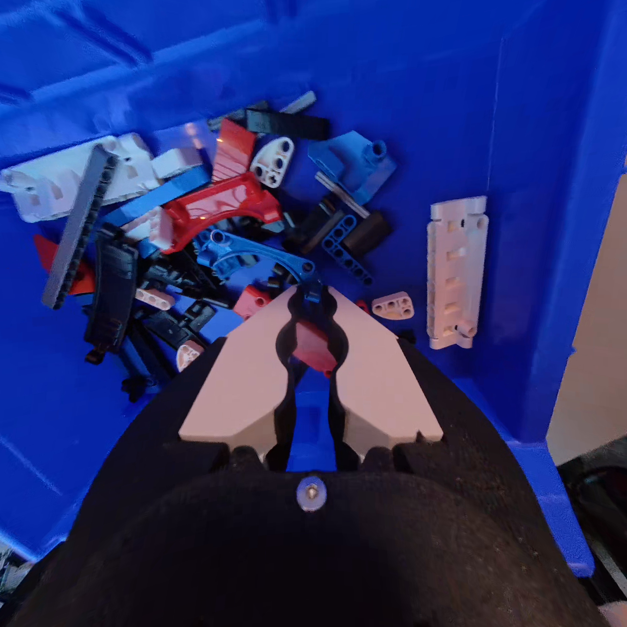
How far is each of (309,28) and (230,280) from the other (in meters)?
0.12

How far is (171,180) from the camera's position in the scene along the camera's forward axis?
13.8cm

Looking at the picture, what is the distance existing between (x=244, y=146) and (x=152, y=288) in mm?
107

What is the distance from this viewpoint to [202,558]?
0.04 m

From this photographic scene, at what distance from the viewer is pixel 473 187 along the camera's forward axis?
0.13 metres

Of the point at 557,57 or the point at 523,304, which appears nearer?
the point at 557,57

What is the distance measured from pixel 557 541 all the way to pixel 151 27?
0.23m

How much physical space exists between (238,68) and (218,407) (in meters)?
0.12

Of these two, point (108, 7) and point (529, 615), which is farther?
point (108, 7)

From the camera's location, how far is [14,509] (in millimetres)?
141

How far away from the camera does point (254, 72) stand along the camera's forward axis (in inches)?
3.91

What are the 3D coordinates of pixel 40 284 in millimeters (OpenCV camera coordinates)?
(-167, -18, 161)

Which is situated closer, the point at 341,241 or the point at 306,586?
the point at 306,586

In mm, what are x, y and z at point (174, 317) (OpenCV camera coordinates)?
(-96, 3, 182)

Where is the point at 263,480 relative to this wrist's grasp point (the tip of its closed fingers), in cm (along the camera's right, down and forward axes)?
(-1.0, 4.7, -10.1)

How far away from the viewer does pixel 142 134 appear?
132mm

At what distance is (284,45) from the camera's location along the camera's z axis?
87 mm

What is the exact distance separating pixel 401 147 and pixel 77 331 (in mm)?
228

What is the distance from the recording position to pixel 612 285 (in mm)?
154

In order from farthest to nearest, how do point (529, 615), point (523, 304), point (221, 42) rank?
point (523, 304) → point (221, 42) → point (529, 615)

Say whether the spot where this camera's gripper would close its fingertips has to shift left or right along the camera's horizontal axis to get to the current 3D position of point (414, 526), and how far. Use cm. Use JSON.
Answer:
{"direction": "right", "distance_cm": 1.8}

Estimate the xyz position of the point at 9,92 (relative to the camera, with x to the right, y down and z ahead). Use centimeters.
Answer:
(-9.7, -7.1, 8.4)

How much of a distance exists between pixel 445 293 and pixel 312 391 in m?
0.12

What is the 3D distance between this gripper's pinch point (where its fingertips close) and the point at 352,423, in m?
0.09

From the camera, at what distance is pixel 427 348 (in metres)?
0.18

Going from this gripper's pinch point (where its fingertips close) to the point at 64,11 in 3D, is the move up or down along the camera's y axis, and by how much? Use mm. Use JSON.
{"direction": "up", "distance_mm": 55}

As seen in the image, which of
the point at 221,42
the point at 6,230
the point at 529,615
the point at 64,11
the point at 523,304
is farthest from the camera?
the point at 6,230
